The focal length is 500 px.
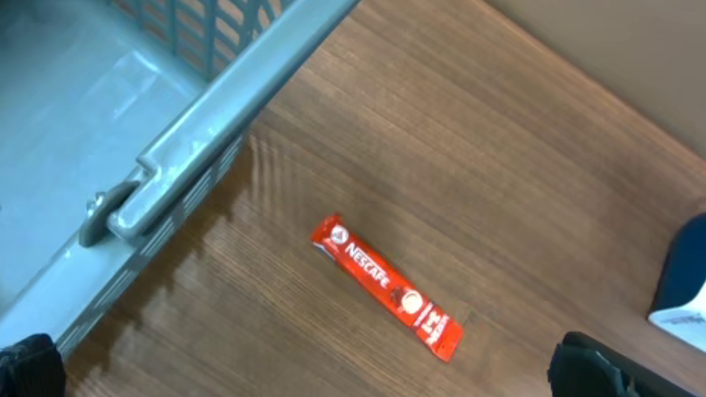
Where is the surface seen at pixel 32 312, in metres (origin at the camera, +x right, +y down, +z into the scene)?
(-0.085, 0.030, 0.124)

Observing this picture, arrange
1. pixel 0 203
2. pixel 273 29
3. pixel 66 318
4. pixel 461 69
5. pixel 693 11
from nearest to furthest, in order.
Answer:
pixel 66 318, pixel 273 29, pixel 0 203, pixel 693 11, pixel 461 69

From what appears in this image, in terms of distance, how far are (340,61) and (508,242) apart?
23.2 centimetres

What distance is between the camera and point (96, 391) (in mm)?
360

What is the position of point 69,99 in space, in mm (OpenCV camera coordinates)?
(-227, -79, 375)

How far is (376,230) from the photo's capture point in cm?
44.3

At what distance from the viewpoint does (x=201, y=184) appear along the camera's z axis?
344 millimetres

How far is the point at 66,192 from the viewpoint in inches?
14.19

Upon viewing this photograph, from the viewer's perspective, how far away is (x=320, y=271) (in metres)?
0.423

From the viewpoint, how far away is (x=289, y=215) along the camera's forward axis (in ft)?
1.403

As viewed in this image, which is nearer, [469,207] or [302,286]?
[302,286]

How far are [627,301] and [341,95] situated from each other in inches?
13.03

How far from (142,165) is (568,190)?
45.5cm

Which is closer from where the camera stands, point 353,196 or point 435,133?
point 353,196

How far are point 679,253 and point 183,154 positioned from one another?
0.507m

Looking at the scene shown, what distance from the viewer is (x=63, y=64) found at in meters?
0.379

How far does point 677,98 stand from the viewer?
0.501 m

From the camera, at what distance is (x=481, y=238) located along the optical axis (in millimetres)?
465

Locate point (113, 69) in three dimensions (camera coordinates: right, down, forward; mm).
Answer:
(-198, -107, 389)

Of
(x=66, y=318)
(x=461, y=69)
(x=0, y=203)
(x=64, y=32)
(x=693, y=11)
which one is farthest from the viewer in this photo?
(x=461, y=69)

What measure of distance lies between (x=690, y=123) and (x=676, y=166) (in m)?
0.045

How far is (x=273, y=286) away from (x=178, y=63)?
0.202 metres

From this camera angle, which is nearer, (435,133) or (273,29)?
(273,29)
